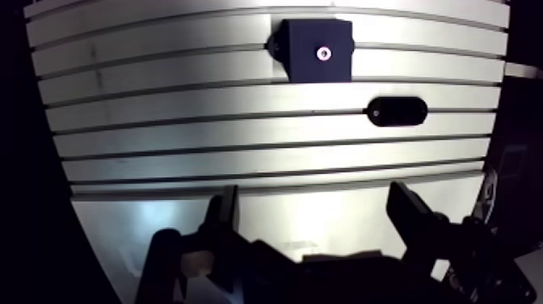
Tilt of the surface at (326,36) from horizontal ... 1°
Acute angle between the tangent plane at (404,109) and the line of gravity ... 46°
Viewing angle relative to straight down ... 27°
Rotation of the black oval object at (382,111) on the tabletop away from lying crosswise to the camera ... 3°
